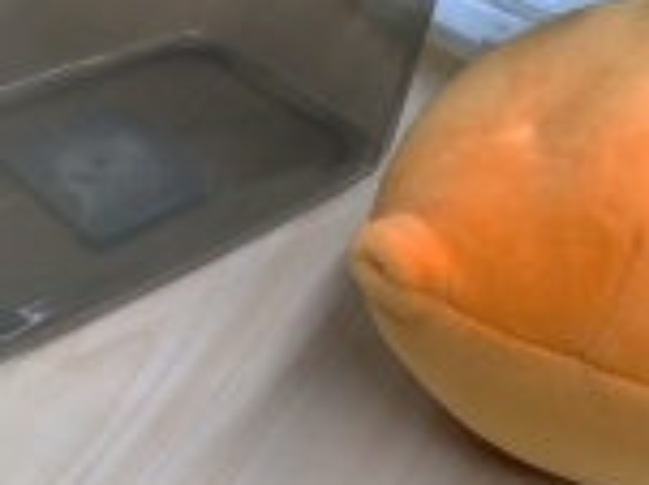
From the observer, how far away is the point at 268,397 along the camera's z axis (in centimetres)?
26.4

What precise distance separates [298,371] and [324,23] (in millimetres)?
101

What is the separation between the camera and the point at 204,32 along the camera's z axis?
24.2 cm

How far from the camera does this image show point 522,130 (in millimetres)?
219

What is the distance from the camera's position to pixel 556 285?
199mm

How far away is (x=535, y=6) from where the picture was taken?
0.402 metres

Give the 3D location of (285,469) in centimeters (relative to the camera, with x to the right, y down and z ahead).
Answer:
(-1.1, 6.0, 24.4)

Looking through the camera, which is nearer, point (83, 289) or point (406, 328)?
point (406, 328)

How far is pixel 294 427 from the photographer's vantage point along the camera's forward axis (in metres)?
0.257

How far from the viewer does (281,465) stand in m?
0.246

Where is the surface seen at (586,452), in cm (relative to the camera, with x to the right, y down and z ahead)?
(5.8, 4.7, 21.2)

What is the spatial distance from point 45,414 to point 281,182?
4.25 inches

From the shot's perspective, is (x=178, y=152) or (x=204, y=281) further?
(x=204, y=281)

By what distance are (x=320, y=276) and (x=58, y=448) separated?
10.4 cm

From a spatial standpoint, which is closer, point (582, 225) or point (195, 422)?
point (582, 225)

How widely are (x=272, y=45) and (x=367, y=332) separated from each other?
9.0 centimetres

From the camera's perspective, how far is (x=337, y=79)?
0.971ft
